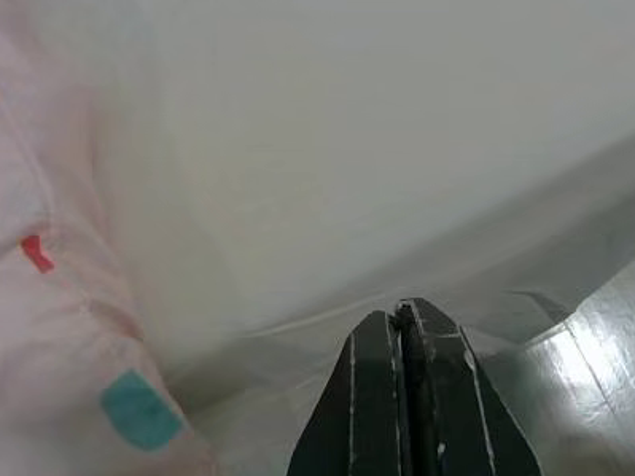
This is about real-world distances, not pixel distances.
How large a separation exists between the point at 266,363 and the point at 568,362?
18.45 inches

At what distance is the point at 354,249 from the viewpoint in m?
0.29

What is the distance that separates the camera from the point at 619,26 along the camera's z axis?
0.939ft

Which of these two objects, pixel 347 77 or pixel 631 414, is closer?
pixel 347 77

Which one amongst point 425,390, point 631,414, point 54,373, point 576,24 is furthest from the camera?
point 631,414

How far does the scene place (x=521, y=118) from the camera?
0.932ft

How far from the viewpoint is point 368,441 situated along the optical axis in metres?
0.07

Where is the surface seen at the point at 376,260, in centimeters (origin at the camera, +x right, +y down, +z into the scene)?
(2.6, 1.0, 28.6)

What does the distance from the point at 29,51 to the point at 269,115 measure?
0.12 metres

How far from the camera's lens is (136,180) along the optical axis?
31.1 centimetres

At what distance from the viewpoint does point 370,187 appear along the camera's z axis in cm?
29.0

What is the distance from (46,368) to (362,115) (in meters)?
0.17

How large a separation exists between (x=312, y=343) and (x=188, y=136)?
0.12 meters

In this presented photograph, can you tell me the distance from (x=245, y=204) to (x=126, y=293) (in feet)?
0.21

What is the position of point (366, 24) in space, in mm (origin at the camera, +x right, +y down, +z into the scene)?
(24, -102, 312)

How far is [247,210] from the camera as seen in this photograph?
298 mm

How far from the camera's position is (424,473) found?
74mm

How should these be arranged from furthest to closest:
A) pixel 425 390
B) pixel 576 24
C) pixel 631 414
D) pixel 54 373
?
pixel 631 414 → pixel 576 24 → pixel 54 373 → pixel 425 390

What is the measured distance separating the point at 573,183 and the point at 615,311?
1.510 feet

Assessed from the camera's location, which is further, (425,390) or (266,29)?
(266,29)

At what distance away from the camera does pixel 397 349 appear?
0.301 feet

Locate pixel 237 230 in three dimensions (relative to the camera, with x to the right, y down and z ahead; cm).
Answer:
(-3.6, -0.3, 29.6)
